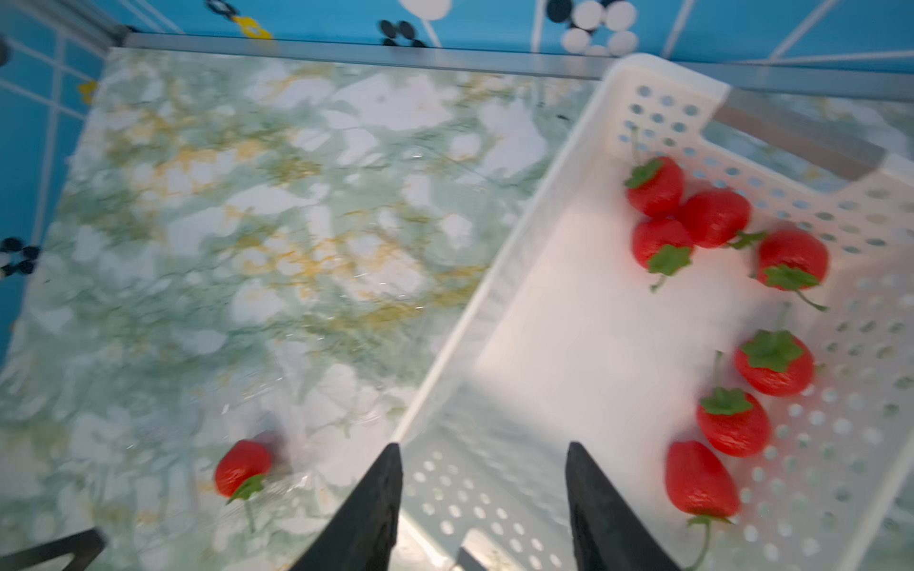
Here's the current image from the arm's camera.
the white basket @ (569, 306) left/right from fingers	2.9 inches to the right
the white basket @ (569, 306) forward offset from the jaw tips along the tool axis	6.3 inches
